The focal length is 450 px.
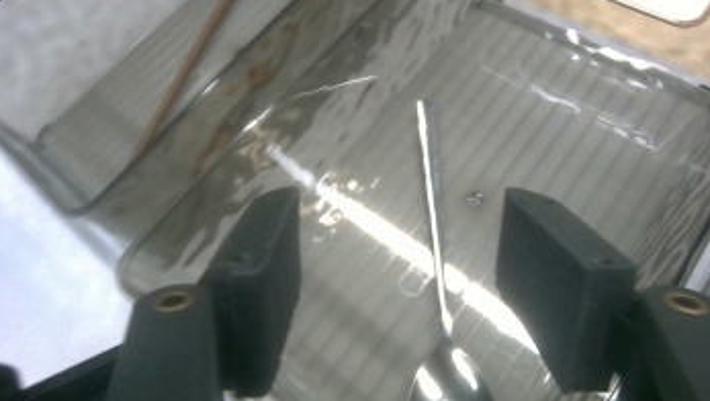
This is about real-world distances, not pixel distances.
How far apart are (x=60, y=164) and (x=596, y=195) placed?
0.314 metres

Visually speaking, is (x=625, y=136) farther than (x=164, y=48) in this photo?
No

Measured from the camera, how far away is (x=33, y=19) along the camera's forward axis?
0.840 feet

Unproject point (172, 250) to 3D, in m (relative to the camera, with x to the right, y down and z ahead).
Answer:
(-0.073, 0.020, 0.178)

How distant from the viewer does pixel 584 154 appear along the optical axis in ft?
0.760

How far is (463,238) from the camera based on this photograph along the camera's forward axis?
0.223m

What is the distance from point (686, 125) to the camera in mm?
228

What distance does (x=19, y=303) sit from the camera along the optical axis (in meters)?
0.247

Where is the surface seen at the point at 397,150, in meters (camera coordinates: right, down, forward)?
(0.024, -0.028, 0.248)

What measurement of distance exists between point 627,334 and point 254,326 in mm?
58

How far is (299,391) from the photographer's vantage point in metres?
0.206

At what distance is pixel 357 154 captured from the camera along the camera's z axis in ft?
0.823

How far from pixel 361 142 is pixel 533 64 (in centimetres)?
11.1

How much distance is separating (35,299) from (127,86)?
14.3 centimetres

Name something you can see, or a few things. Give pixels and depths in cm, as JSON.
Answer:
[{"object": "spoon", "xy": [436, 242], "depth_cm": 22.4}]

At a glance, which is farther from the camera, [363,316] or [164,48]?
[164,48]

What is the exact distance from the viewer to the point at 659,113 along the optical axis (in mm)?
233

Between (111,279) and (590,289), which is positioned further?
(111,279)
